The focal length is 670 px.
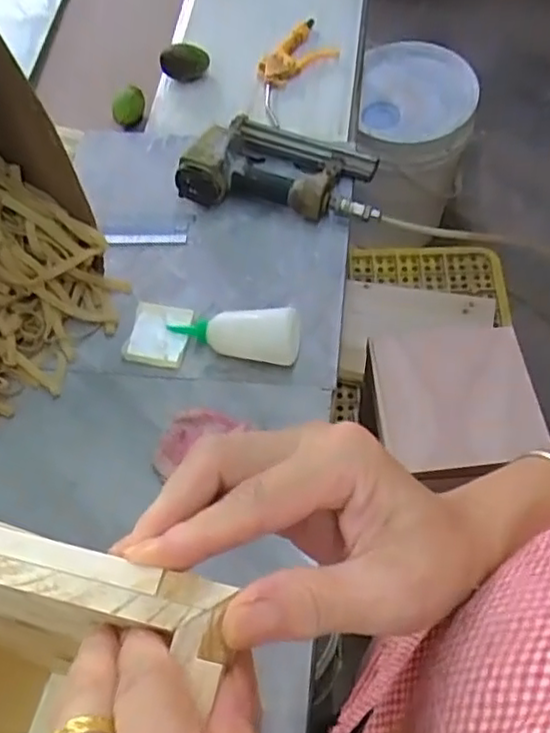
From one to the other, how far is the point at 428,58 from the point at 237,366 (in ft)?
3.411

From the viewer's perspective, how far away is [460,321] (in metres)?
1.251

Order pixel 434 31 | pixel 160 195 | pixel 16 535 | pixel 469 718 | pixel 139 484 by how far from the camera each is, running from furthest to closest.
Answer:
1. pixel 434 31
2. pixel 160 195
3. pixel 139 484
4. pixel 16 535
5. pixel 469 718

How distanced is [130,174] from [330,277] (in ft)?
1.082

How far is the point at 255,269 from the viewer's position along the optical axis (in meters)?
0.851

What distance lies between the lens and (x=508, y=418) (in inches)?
32.03

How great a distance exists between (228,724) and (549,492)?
0.181m

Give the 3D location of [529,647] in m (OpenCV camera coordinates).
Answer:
(0.080, 0.088, 0.205)

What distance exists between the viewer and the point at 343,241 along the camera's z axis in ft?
2.827

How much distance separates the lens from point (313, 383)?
76.9cm

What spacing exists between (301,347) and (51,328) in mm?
294

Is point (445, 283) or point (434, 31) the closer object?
point (445, 283)

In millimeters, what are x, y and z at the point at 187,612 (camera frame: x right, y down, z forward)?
(-28, 80, 216)

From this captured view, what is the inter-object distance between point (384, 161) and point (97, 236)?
79.5cm

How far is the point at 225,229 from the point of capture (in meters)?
0.886

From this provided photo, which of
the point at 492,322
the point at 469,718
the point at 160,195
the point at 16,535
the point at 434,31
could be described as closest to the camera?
the point at 469,718

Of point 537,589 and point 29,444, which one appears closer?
point 537,589

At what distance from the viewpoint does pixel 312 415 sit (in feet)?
2.522

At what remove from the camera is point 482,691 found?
20.8cm

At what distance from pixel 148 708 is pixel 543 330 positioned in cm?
153.5

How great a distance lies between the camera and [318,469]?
23.6 centimetres

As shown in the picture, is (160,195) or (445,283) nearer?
(160,195)

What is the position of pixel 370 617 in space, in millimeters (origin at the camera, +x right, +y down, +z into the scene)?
(32, 85, 224)
